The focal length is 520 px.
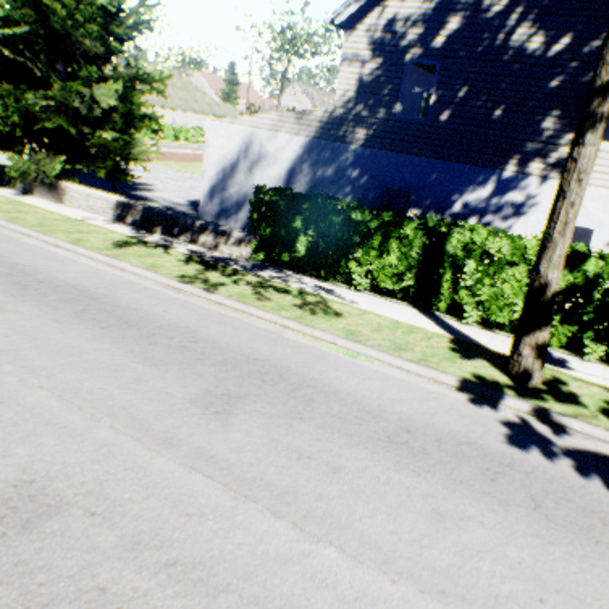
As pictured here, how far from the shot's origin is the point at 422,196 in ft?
48.7

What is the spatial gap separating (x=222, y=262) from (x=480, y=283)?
21.6 feet

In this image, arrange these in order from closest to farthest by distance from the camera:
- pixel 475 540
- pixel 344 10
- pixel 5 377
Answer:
pixel 475 540
pixel 5 377
pixel 344 10

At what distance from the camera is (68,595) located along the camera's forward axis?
428 cm

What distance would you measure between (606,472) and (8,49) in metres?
19.5

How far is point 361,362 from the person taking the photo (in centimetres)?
917

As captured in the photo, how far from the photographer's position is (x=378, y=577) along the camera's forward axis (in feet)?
15.6

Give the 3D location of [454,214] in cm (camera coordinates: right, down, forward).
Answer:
(434, -259, 1444)

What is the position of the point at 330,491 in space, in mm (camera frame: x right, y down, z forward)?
(309, 2074, 5781)

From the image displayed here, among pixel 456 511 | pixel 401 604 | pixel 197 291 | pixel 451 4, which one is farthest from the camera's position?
pixel 451 4

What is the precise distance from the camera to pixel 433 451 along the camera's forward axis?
6.77m

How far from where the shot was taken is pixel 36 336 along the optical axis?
8.50m

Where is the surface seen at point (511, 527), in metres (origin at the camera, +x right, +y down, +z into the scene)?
(2.27, 2.43, 5.56)

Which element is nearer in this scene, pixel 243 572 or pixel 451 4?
pixel 243 572

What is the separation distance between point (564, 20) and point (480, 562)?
12.7m

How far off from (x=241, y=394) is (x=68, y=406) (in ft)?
7.22

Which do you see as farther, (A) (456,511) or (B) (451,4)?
(B) (451,4)

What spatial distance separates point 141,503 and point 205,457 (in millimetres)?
948

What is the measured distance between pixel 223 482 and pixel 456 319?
771cm

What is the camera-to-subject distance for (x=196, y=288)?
37.6ft

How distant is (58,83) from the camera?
1748 cm

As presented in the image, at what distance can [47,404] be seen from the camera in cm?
675
